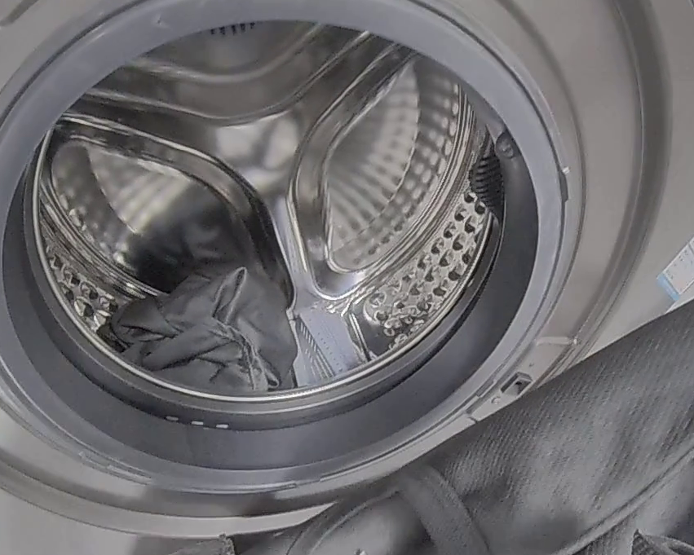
> For this image, determine the depth of the spot at pixel [74, 409].
22.3 cm
> For this image, determine the depth of the spot at pixel [167, 411].
31.5 cm
> For this image, determine the depth of the spot at pixel [479, 371].
28.5 cm
